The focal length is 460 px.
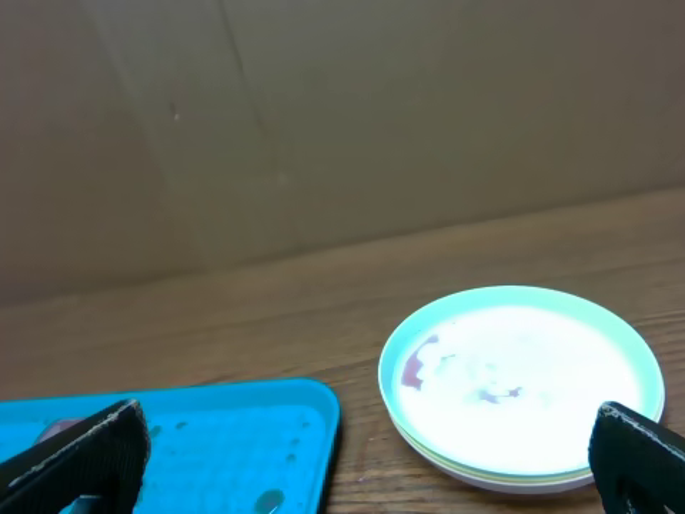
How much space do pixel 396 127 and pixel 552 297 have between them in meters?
0.296

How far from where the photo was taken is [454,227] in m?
0.617

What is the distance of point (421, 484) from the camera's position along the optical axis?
285mm

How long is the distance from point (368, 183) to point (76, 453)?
555 millimetres

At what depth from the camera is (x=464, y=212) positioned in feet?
2.008

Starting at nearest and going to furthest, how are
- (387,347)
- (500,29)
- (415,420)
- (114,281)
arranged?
(415,420), (387,347), (500,29), (114,281)

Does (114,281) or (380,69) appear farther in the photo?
(114,281)

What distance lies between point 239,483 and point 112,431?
0.269m

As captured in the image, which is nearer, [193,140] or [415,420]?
[415,420]

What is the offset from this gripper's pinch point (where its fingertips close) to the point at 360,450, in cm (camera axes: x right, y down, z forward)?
(0.8, 10.0, 22.7)

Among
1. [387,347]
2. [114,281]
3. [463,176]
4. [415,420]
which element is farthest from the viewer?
[114,281]

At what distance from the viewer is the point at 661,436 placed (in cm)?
7.2

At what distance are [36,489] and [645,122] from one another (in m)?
0.644

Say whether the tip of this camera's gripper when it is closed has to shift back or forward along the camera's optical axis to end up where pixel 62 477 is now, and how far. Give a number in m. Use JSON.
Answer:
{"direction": "back", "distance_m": 0.023}

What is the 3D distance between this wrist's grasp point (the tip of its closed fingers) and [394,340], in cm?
28.0

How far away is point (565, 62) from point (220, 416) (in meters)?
0.515

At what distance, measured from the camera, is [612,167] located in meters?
0.559

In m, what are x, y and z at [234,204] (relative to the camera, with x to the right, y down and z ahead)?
(-0.148, -0.072, 0.648)

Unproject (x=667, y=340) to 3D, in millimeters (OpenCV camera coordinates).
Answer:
(246, 63, 336)

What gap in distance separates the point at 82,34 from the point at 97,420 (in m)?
0.617

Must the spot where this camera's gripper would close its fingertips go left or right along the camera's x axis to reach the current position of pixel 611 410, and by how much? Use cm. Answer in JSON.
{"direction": "right", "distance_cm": 4.7}

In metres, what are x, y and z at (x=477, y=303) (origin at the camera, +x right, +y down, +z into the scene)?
(0.118, 0.041, 0.399)

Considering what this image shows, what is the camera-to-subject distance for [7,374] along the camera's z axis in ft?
1.849

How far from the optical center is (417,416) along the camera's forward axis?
1.049ft

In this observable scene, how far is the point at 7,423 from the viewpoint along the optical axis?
18.11 inches

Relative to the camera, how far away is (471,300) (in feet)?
1.312

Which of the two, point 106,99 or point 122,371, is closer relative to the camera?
point 122,371
